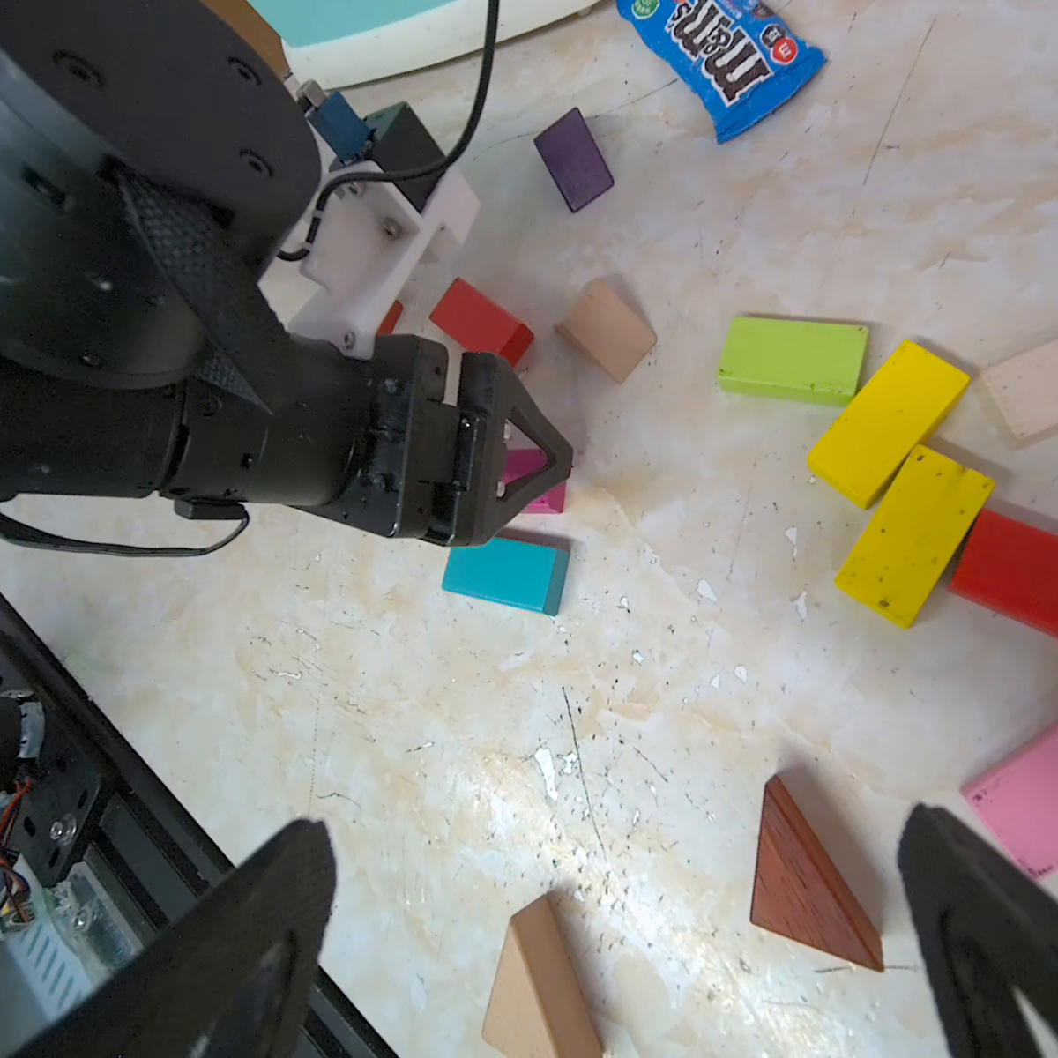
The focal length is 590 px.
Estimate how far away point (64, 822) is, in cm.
36.1
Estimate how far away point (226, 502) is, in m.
0.20
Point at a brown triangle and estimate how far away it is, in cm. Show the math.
Location: (808, 909)
Edge pixels: (752, 922), (836, 868)
Size in pixels = √((836 - 752)² + (922 - 868)²) = 100 px
True size ≈ 3.3 cm
Depth = focal length · true size / size in pixels = 590 · 3.3 / 100 = 19.5 cm
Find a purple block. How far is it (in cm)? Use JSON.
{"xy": [567, 145], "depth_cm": 33.1}
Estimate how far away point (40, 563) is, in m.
0.46
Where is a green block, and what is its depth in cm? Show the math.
Location: (785, 358)
Edge pixels: (724, 349), (860, 367)
Size in pixels = √((860 - 724)² + (367 - 349)²) = 137 px
True size ≈ 5.9 cm
Depth = focal length · true size / size in pixels = 590 · 5.9 / 137 = 25.4 cm
